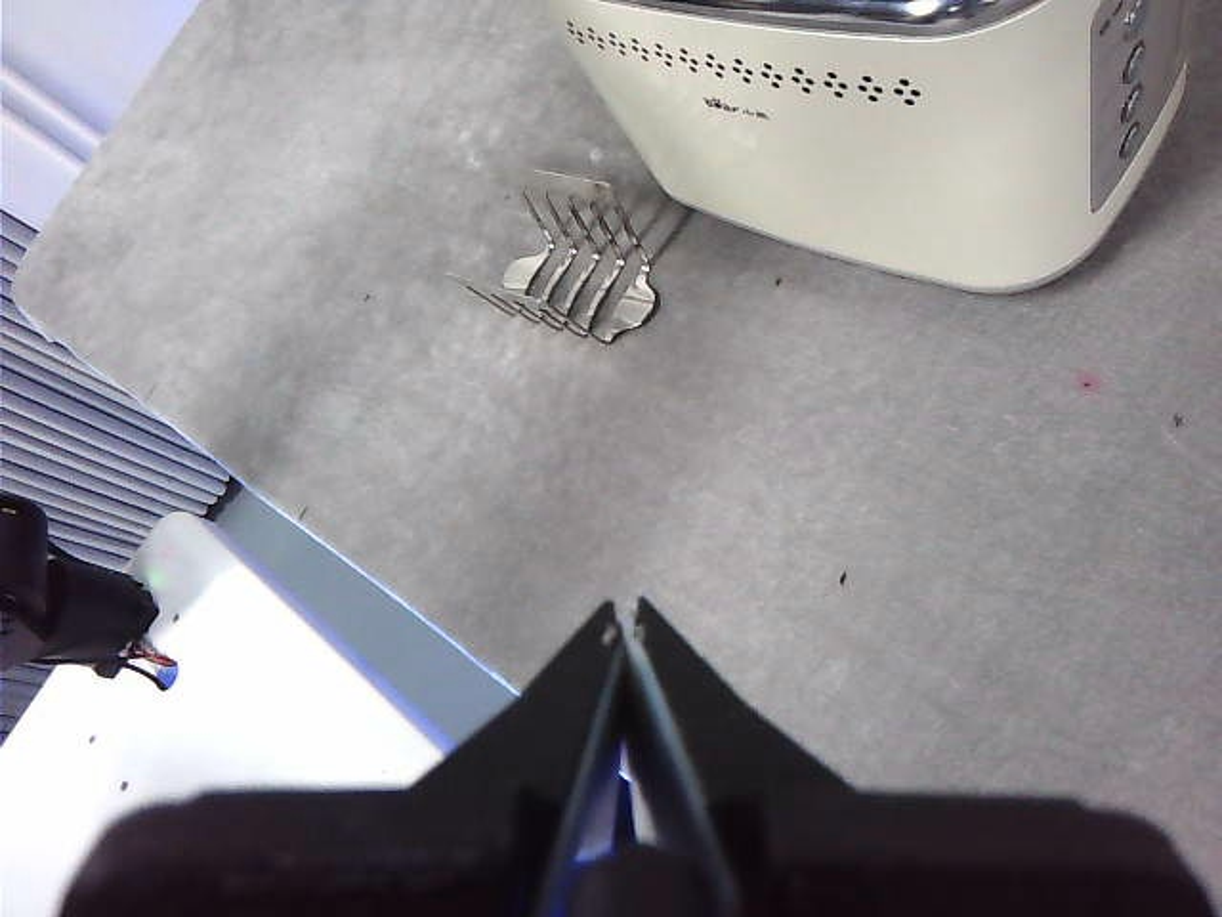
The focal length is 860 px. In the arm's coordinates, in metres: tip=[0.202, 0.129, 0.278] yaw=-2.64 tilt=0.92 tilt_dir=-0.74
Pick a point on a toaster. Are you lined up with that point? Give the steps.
Toaster: pixel (881, 134)
Going straight down, the gripper lands at: (889, 820)
Offset right in the picture ≈ 0.043 m
Offset up in the picture ≈ 0.223 m
Picture right, in the arm's axes = (cos(yaw), sin(yaw)) = (cos(-2.64), sin(-2.64)) = (-0.877, -0.481)
Picture up, in the arm's axes = (-sin(yaw), cos(yaw)) = (0.481, -0.877)
Move = offset right × picture right + offset up × picture up = 0.043 × (-0.877, -0.481) + 0.223 × (0.481, -0.877) = (0.070, -0.216) m
Goal = tip + move = (0.202, 0.129) + (0.070, -0.216) = (0.272, -0.087) m
Distance to move = √(0.070² + (-0.216)²) = 0.227 m
Lined up (within 0.02 m)? 0.227 ≥ 0.02, so no
